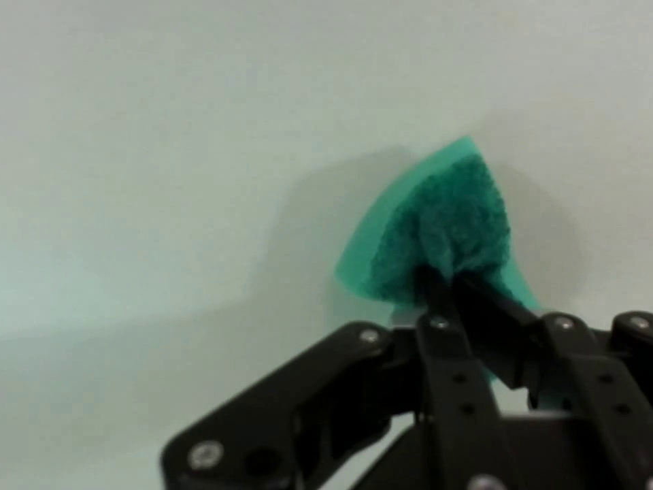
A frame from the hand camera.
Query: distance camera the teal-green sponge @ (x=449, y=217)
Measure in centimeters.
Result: approximately 16.3 centimeters
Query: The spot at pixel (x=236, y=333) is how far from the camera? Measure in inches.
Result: approximately 7.2 inches
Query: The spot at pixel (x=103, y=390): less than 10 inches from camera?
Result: yes
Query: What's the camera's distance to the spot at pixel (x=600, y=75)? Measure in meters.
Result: approximately 0.164 meters
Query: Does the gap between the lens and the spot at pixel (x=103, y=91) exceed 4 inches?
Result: yes
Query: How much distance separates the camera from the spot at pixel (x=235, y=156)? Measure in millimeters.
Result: approximately 167 millimeters
